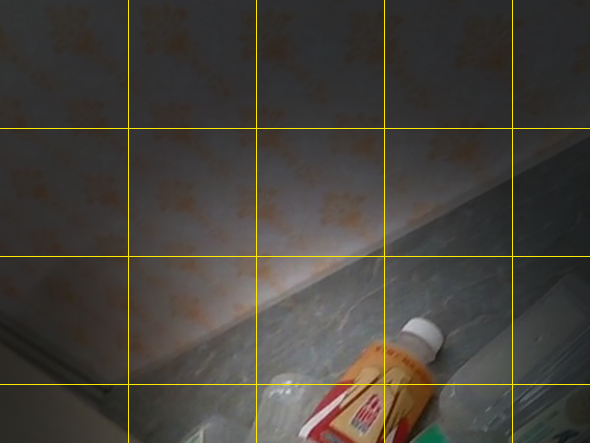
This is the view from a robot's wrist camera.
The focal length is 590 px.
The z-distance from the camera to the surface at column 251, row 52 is 547 mm.
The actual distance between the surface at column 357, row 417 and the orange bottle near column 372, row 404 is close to 14 mm.
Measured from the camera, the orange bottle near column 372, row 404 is 372 mm away.
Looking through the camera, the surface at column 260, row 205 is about 658 mm away.
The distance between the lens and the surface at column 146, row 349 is 872 mm.
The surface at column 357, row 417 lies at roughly 367 mm from the camera.
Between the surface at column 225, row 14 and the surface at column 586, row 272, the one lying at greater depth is the surface at column 225, row 14.
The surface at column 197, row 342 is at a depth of 776 mm.
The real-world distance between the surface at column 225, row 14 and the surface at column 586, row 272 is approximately 359 mm.
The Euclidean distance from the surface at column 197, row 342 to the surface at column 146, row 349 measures 138 mm.
